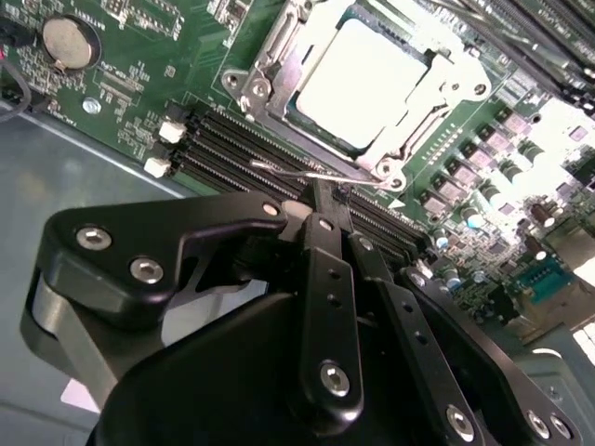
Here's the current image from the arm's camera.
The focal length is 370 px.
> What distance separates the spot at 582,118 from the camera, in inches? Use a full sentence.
The distance from the camera to the spot at 582,118 is 6.5 in.
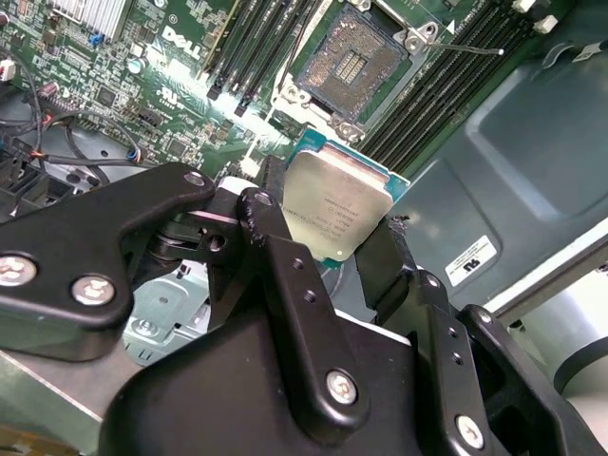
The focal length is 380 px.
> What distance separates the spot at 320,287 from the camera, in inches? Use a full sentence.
The distance from the camera to the spot at 320,287 is 3.3 in.
